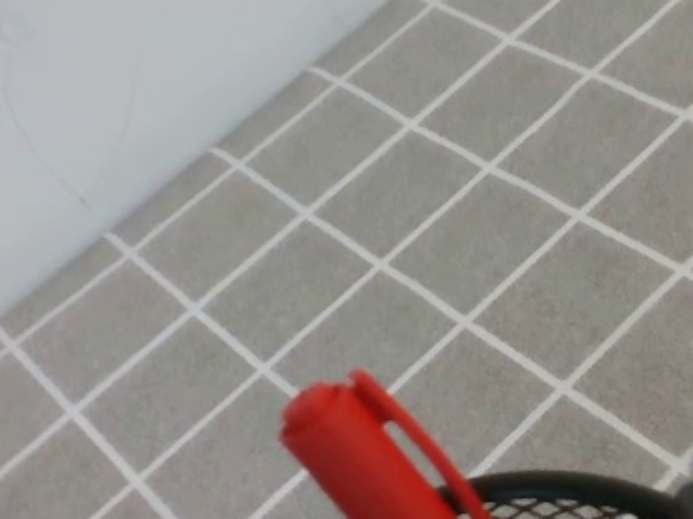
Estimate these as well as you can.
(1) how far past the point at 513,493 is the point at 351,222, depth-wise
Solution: 20.3cm
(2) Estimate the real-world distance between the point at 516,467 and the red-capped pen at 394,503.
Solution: 14.3cm
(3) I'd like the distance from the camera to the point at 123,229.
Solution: 40.3cm
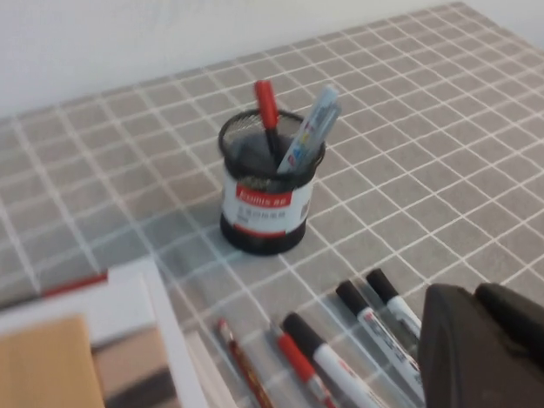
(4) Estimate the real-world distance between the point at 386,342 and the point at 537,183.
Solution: 29.2cm
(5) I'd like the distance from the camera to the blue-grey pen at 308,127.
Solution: 43.7cm
